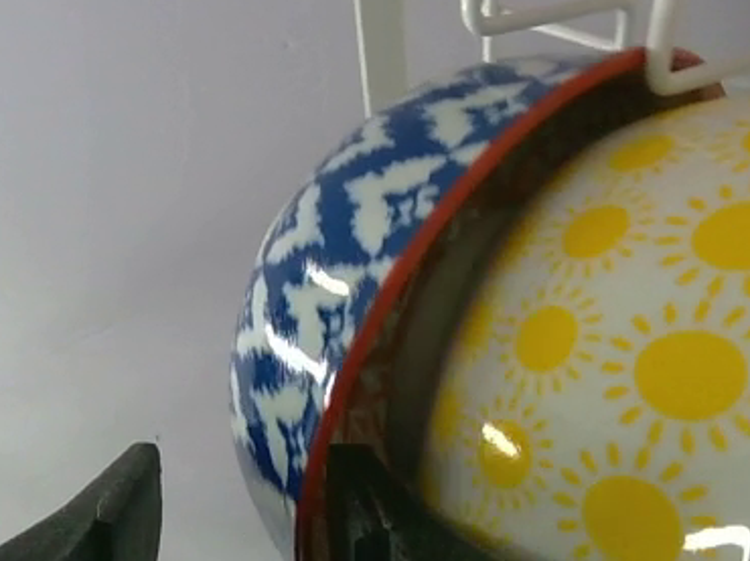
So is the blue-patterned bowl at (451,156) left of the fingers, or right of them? Right
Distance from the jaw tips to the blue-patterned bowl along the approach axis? 11 millimetres
